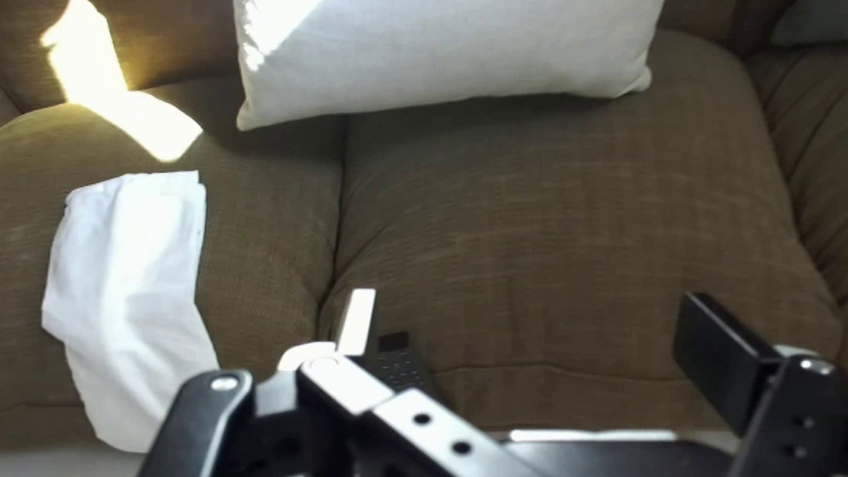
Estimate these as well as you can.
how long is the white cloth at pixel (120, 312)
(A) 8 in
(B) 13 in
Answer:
(B) 13 in
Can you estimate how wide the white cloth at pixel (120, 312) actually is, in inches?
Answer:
7 in
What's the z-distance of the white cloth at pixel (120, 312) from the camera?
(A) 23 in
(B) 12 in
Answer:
(A) 23 in
